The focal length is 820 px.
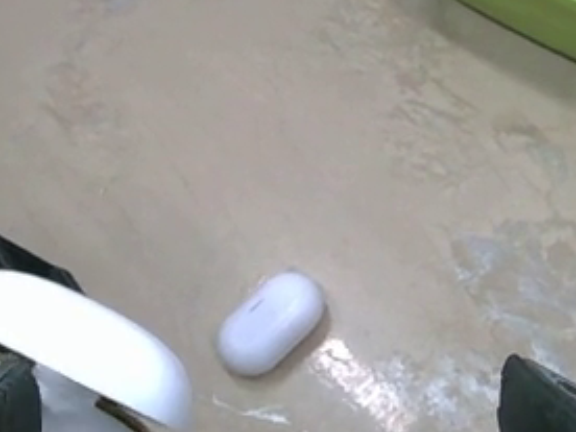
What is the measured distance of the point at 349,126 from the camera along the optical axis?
532 mm

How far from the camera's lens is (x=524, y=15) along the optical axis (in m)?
0.50

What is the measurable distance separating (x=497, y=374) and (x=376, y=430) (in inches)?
2.78

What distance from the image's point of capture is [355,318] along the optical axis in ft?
1.52

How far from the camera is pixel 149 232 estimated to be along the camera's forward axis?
0.52m

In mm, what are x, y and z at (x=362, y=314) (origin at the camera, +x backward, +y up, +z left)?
(-465, -56, -42)

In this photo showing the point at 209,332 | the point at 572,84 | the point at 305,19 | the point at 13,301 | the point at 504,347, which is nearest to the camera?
the point at 13,301

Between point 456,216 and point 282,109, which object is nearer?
point 456,216

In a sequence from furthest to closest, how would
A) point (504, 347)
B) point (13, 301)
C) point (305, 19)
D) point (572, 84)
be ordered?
1. point (305, 19)
2. point (572, 84)
3. point (504, 347)
4. point (13, 301)

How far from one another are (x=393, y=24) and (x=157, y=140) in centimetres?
17.8

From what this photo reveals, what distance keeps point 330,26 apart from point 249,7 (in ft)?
0.21

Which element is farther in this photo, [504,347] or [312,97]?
[312,97]

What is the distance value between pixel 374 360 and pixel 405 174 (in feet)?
0.40

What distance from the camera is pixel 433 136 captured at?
0.52m

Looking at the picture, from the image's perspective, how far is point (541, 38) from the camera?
1.707 ft

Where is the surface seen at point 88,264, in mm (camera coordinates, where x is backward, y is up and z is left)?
(-519, -31, 126)

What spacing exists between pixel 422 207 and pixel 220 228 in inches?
4.90

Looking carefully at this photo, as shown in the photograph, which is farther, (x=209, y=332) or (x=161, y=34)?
(x=161, y=34)

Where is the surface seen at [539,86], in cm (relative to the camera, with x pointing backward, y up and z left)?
(-51.8, 8.0, -15.6)

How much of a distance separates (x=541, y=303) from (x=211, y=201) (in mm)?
210

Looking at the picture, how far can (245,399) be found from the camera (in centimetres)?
45.2

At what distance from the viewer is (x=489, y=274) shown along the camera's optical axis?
1.514ft

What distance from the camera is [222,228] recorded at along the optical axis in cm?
51.2
